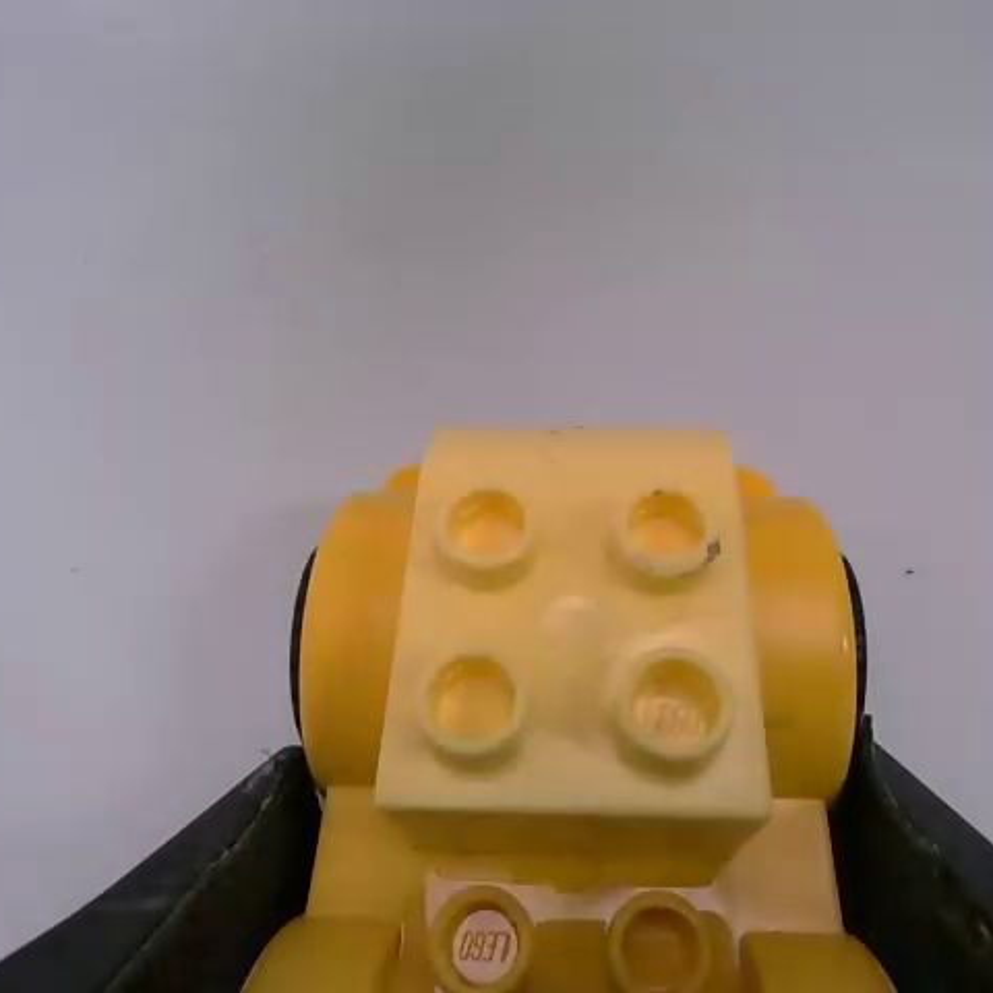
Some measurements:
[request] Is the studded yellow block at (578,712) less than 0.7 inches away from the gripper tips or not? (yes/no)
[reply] No
